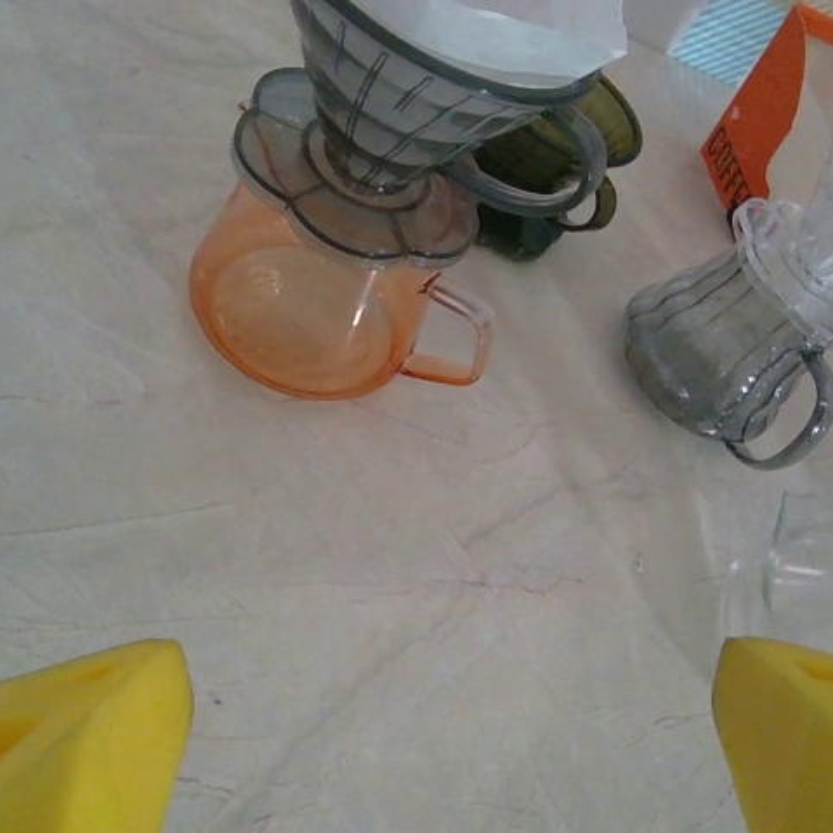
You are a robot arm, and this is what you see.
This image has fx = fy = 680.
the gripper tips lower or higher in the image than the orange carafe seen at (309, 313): Lower.
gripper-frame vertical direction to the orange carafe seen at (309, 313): Down.
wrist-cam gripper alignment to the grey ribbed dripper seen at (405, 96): 0.01 m to the left and 0.07 m up.
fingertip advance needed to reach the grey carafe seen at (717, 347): 0.26 m.
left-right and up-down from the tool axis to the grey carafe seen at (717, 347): 0.14 m to the right and 0.05 m down.
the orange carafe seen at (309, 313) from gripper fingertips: 0.25 m.
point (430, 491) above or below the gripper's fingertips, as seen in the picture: Above.
